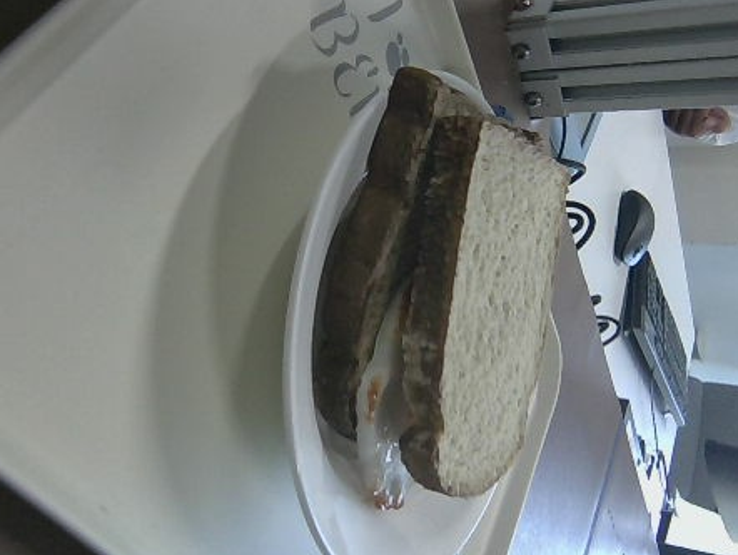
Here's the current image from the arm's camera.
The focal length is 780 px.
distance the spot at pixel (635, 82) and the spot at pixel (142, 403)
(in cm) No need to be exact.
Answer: 33 cm.
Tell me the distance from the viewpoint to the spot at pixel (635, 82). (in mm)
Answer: 432 mm.
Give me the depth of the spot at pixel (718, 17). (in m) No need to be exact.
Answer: 0.39 m.
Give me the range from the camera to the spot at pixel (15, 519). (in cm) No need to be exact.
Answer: 19 cm.
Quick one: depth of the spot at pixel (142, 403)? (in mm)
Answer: 222 mm.
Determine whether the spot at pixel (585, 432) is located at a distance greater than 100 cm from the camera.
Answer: No.
